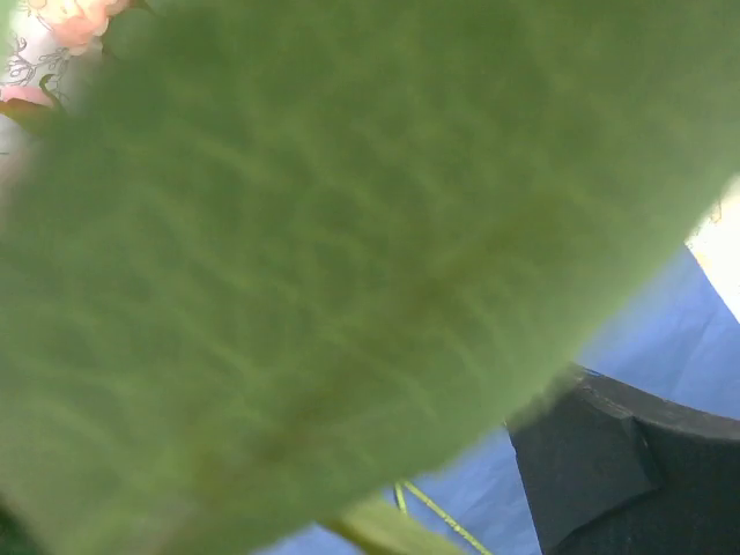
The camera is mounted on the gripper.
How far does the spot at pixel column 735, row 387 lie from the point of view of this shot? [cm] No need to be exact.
Roughly 42 cm from the viewpoint.
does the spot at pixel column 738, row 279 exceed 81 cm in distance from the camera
no
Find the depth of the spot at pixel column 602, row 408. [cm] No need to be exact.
It's roughly 8 cm from the lens.
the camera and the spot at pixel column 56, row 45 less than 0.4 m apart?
yes
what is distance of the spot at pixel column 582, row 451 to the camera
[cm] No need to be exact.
It's about 9 cm away.
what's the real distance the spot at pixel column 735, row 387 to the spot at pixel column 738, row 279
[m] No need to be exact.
~0.10 m
